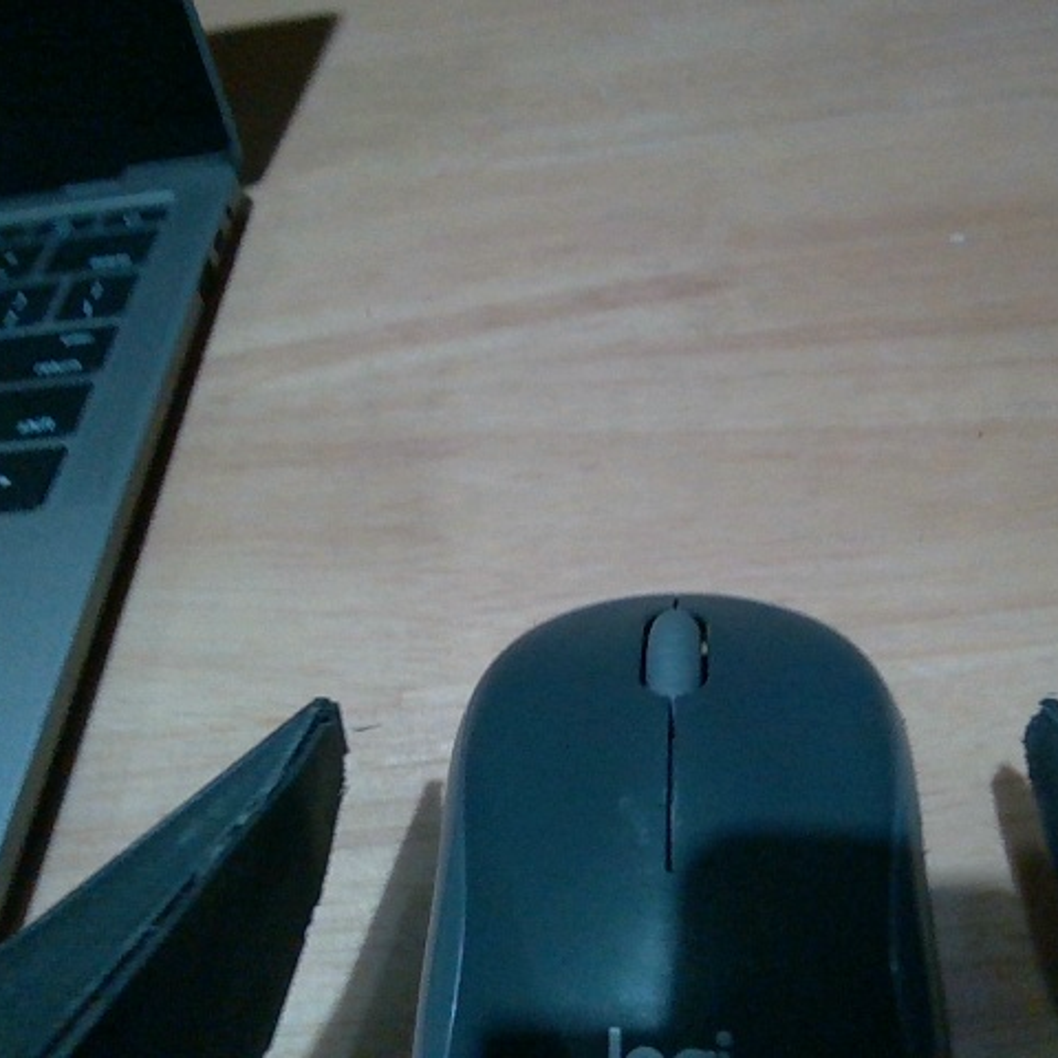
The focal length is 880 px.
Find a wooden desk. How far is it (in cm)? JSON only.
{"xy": [783, 331], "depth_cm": 18.6}
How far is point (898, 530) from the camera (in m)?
0.152
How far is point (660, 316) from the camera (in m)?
0.192
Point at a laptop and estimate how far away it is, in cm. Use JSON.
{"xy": [23, 463], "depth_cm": 16.4}
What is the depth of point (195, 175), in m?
0.226
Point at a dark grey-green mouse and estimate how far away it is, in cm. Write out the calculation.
Position in the image: (673, 838)
Edges: (444, 826), (918, 826)
Span in the image = 918 - 444 = 474 px
Actual span ≈ 5.0 cm
Distance from the camera = focal length · actual span / span in the image = 880 · 5.0 / 474 = 9.3 cm
